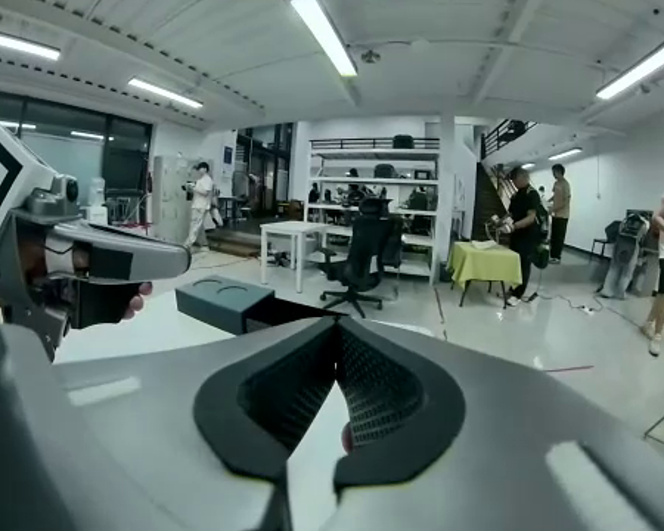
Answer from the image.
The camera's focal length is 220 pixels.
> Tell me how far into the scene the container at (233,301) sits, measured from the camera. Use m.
0.5
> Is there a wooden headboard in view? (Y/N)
N
